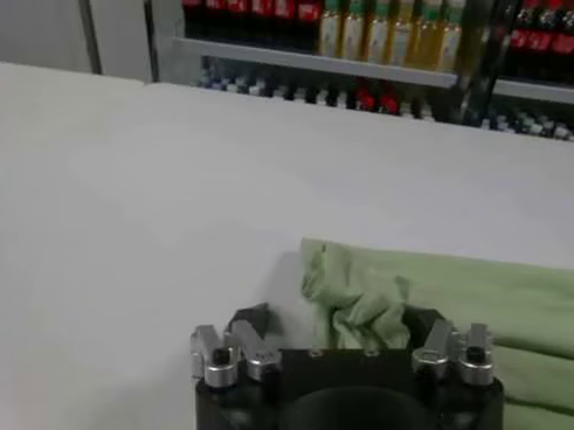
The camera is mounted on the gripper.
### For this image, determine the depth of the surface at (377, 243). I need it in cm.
31 centimeters.

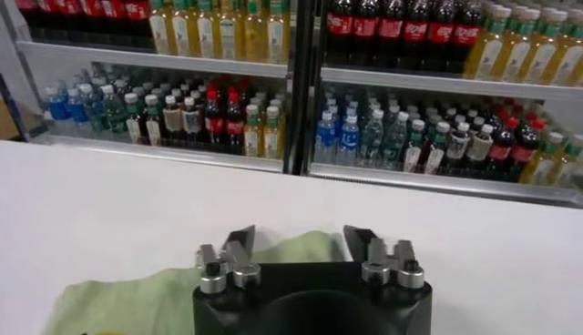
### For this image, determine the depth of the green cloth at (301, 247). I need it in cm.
22 centimeters.

